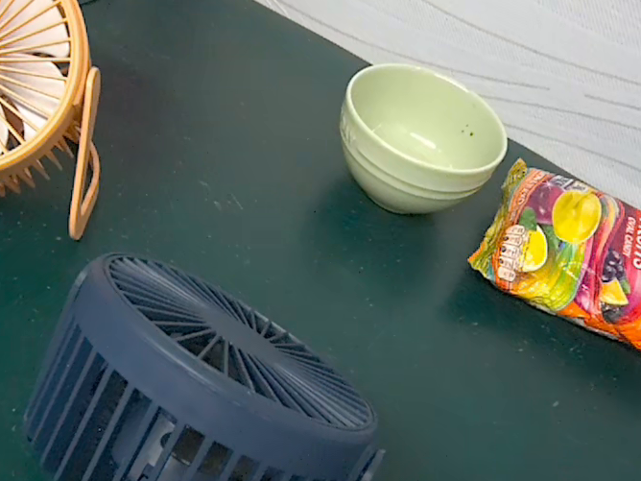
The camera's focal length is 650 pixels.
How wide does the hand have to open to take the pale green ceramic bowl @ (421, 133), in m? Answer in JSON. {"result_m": 0.120}
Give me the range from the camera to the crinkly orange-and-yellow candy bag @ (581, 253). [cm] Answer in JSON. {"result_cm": 43.2}
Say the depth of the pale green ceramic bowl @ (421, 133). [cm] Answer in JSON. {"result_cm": 49.7}
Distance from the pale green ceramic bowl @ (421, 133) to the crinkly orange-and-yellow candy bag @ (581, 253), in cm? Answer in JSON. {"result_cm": 14.2}
